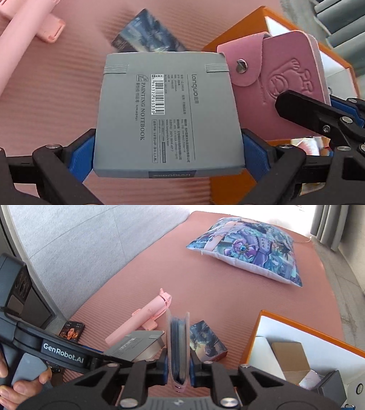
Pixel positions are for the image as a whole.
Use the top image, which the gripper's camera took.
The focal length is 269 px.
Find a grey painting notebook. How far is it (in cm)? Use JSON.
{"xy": [168, 114], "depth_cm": 14.0}
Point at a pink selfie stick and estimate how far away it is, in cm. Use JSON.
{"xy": [25, 31], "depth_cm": 21.0}
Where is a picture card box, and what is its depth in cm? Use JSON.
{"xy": [148, 37], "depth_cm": 30.1}
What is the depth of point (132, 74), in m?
0.155
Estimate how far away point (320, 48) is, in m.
0.374
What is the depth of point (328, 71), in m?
0.453
